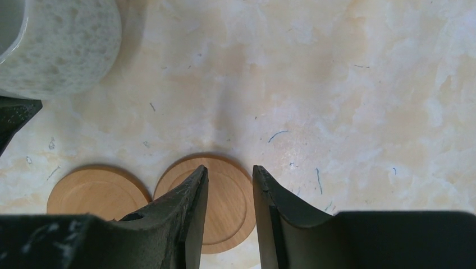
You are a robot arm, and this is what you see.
Which lateral direction should the mug be displaced in so that it is horizontally centred in the frame, the camera remaining stationary?
right
Which sideways move, left or right, gets the gripper away from the wooden coaster at (100, 190)?
right
The wooden coaster at (100, 190) is where the mug needs to go. Does it have to move closer to the camera or farther from the camera?
farther
Vertically in the image, from the wooden coaster at (100, 190) to the mug: up or down?
up
